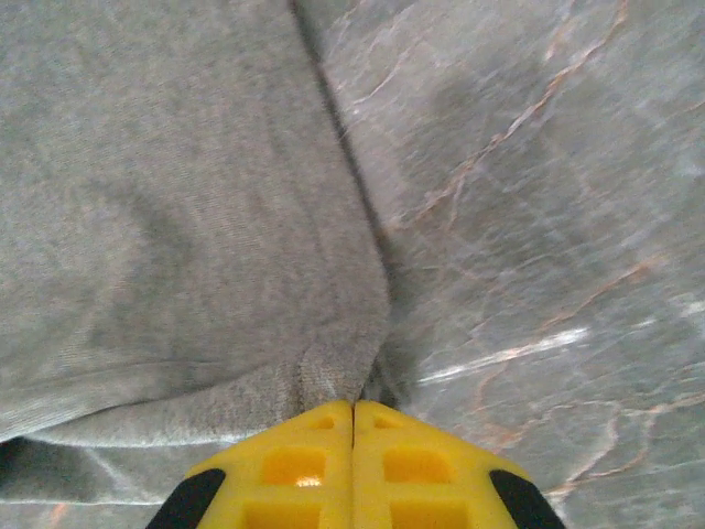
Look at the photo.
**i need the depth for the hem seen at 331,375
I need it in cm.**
About 12.5 centimeters.

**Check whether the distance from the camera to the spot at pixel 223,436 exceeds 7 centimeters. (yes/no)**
Yes

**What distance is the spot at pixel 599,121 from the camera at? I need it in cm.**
10.1 centimeters from the camera.

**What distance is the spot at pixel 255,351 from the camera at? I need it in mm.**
The camera is 141 millimeters from the spot at pixel 255,351.

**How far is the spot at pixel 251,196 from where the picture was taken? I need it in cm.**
That's 12.9 centimeters.

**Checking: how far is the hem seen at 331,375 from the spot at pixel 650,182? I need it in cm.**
Best guess: 9.6 centimeters.

